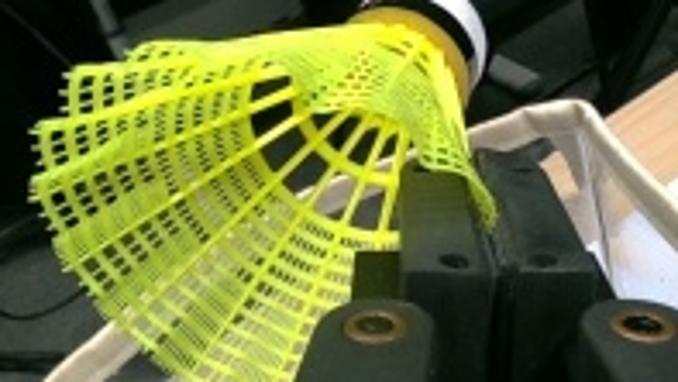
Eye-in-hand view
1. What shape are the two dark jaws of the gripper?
Blocky and roughly rectangular
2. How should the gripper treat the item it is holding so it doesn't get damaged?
Hold it with a light squeeze, because the thin plastic mesh bends easily.
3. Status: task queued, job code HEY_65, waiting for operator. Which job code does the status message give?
The job code is HEY_65.
4. If I'm looking through this camera, how far away is the yellow shuttlecock @ column 256, row 194 (millimetres)? A rough figure will do.
167
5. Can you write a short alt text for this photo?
A bright yellow shuttlecock is pinched by its mesh edge between two black gripper jaws.
